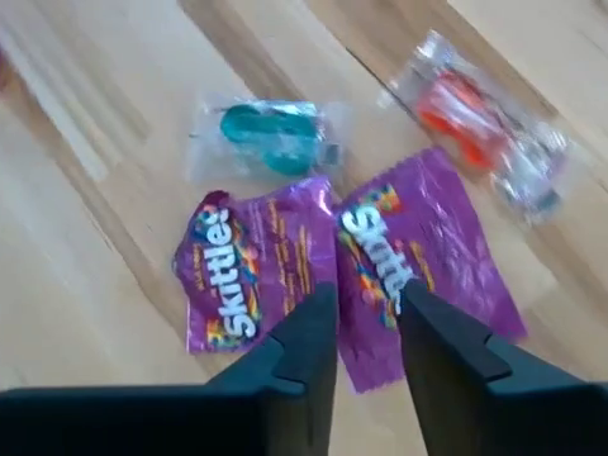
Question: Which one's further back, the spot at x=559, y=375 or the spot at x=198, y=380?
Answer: the spot at x=198, y=380

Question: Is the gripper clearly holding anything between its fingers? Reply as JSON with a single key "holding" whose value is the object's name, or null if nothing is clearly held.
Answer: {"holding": null}

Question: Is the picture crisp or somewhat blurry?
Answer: The picture is somewhat blurry, with soft details.

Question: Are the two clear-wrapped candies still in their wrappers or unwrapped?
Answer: Both candies are still in their clear wrappers.

